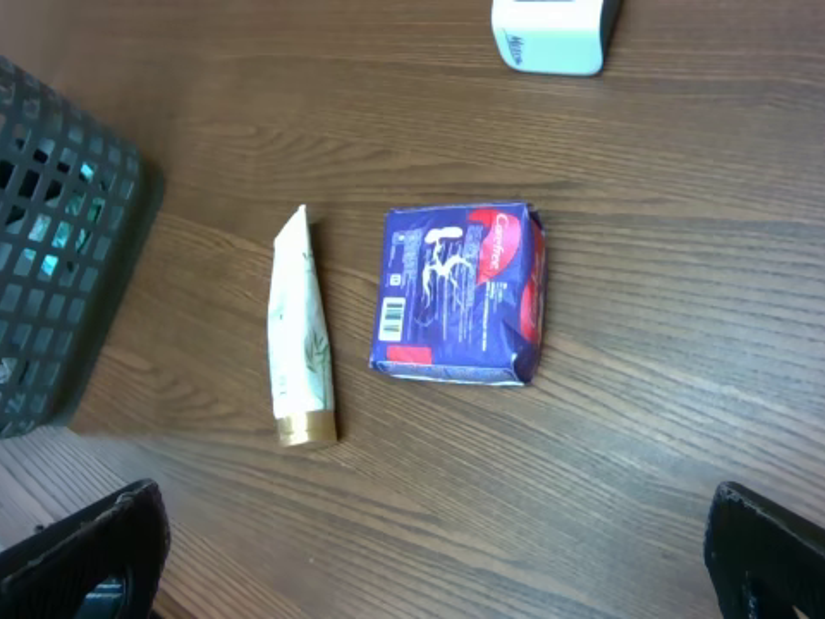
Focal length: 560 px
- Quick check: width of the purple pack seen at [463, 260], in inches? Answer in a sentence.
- The estimated width of the purple pack seen at [463, 260] is 4.9 inches.
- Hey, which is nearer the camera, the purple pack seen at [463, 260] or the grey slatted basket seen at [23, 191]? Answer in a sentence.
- Between the purple pack seen at [463, 260] and the grey slatted basket seen at [23, 191], the one more in the foreground is the purple pack.
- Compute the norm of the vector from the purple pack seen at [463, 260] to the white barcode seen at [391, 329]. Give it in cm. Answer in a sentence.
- The distance of the purple pack seen at [463, 260] from the white barcode seen at [391, 329] is about 7.6 centimetres.
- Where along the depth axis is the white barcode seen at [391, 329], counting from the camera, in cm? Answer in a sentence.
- Along the camera's viewing axis, the white barcode seen at [391, 329] is 42.1 centimetres out.
